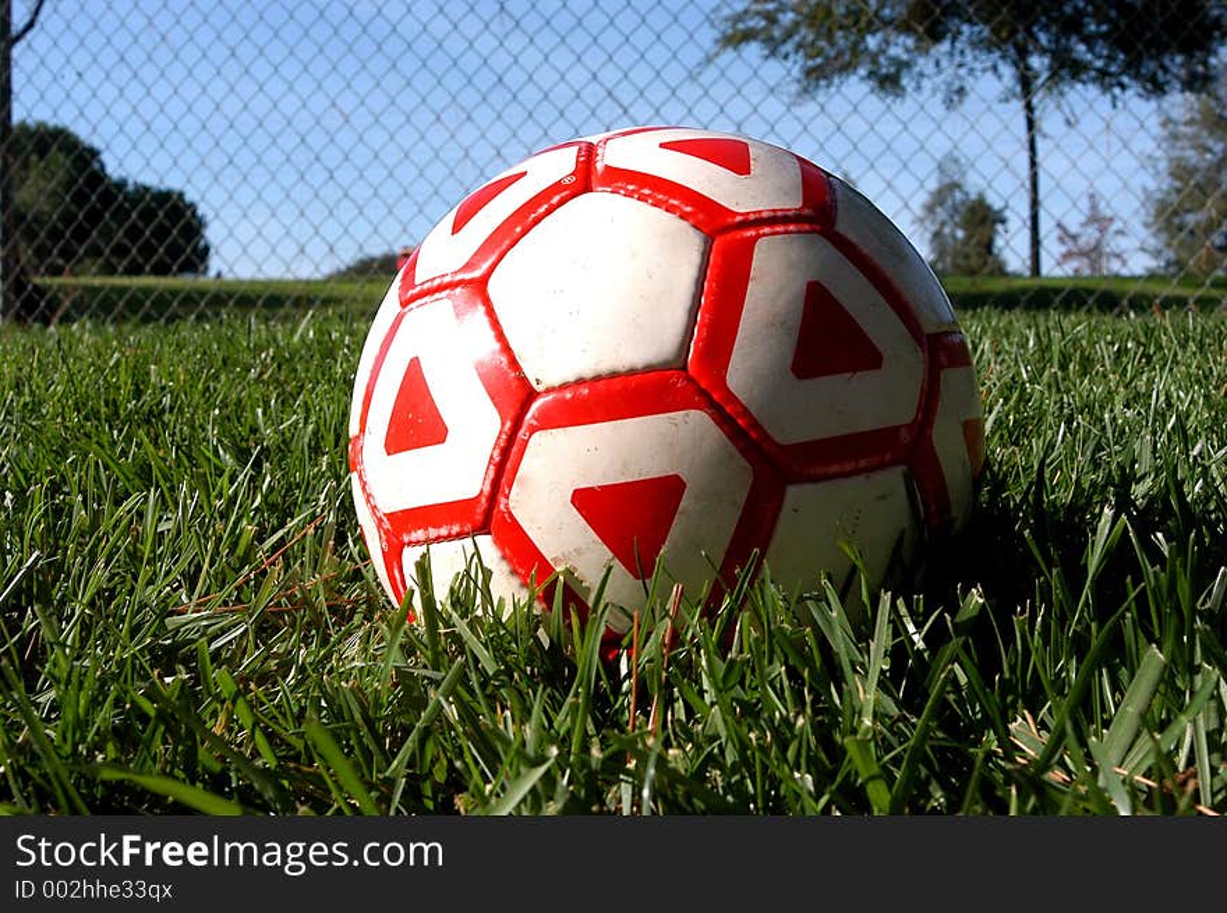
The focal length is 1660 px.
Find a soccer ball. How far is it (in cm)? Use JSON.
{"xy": [661, 384], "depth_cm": 57.3}
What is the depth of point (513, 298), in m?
0.58
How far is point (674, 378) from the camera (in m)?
0.57
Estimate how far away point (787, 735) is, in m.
0.55
